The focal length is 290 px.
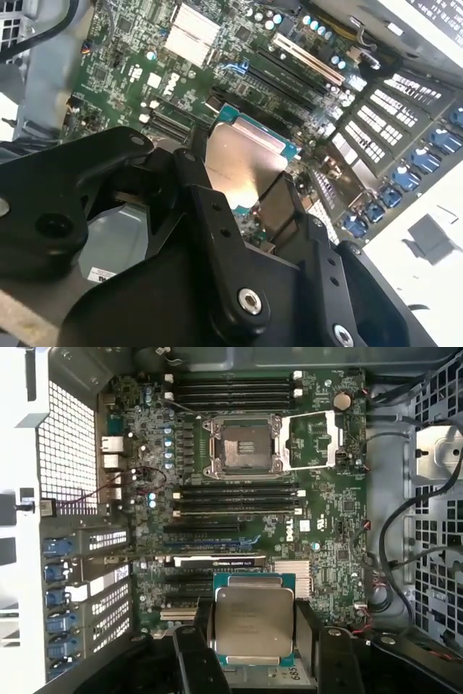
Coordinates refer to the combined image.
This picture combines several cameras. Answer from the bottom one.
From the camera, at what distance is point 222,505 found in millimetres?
340

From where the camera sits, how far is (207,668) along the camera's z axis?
0.084 m

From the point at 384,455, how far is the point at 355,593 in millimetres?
176

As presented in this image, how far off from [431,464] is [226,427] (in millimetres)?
213

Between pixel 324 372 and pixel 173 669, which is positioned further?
pixel 324 372

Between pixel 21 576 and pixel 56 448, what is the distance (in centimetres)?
10.9

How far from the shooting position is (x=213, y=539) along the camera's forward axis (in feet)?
1.129

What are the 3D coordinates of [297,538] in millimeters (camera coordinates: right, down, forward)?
(79, 17, 345)

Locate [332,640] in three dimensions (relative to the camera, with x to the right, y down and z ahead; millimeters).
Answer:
(36, 42, 103)

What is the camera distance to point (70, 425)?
25.9cm

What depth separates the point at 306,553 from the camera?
34.5 cm

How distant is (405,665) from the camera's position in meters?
0.094

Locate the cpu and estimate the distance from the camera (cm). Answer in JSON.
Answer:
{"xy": [253, 620], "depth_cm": 15.6}

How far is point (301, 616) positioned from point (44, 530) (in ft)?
0.648

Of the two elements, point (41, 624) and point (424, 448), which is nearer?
point (41, 624)

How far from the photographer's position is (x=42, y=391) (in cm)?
20.8

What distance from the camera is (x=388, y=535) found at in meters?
0.361

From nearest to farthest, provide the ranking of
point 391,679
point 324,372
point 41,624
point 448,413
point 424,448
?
point 391,679 → point 41,624 → point 424,448 → point 448,413 → point 324,372
